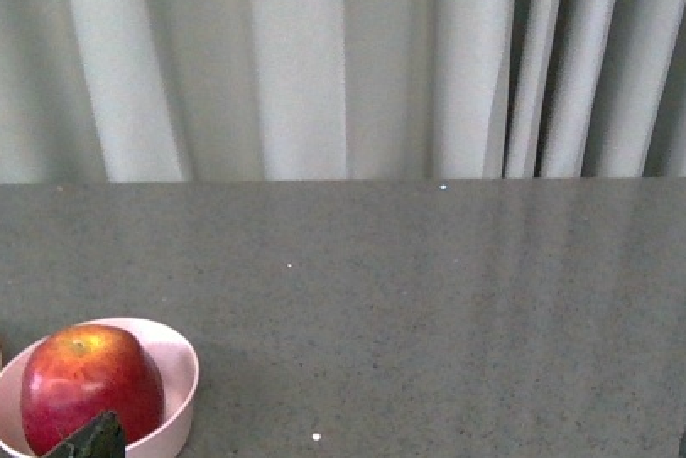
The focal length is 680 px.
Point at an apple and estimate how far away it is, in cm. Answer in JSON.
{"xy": [88, 369], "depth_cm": 35.9}
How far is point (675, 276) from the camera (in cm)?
56.5
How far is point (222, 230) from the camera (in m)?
0.641
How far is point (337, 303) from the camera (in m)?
0.535
